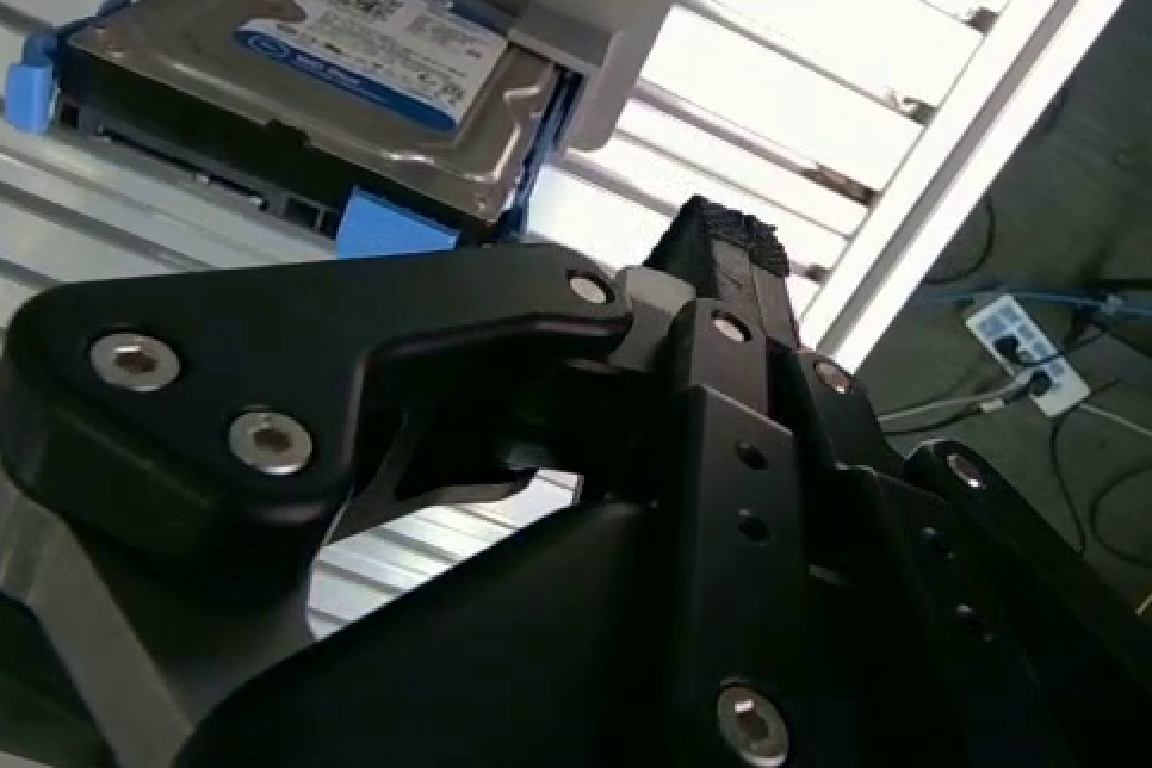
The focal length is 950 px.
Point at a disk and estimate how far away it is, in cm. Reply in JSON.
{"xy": [356, 70], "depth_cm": 24.8}
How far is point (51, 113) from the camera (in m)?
0.208
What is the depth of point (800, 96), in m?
0.364
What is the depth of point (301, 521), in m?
0.068
